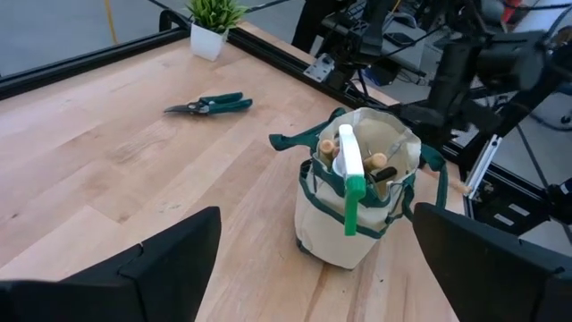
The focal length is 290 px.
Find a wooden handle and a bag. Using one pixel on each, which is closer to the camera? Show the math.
Wooden handle: pixel (376, 161), depth: about 31.8 cm
Bag: pixel (384, 137), depth: about 43.2 cm
Depths: 31.8 < 43.2
Answer: wooden handle
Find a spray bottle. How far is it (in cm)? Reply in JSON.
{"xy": [349, 165], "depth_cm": 24.1}
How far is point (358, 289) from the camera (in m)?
0.379
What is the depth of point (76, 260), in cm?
29.6
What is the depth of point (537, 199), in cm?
68.1
